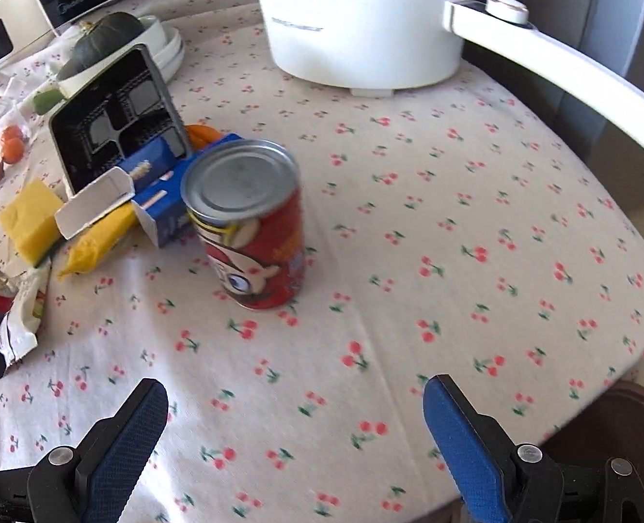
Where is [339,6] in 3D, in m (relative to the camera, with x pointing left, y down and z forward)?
(-0.018, -0.213, 0.240)

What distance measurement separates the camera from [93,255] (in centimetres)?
18.2

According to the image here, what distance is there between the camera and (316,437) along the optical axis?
0.162m

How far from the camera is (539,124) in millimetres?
295

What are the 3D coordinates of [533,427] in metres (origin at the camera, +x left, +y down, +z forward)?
(-0.118, 0.089, 0.154)

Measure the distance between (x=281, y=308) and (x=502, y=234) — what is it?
0.158 meters

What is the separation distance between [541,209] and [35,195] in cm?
44.4

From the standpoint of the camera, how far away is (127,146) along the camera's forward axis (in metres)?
0.239

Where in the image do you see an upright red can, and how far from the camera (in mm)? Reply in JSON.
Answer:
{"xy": [249, 223], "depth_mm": 136}

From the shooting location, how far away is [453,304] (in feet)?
0.652

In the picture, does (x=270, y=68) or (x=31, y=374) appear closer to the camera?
(x=31, y=374)

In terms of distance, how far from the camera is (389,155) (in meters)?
0.272

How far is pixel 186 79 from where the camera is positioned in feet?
1.218

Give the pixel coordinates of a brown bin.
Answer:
[627, 417]

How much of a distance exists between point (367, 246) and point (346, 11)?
20.1cm

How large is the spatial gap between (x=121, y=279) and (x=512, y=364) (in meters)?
0.265

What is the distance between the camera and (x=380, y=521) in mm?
137

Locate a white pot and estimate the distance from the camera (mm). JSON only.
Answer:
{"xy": [366, 15], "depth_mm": 244}

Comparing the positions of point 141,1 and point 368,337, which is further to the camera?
point 141,1

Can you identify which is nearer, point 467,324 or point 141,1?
point 467,324
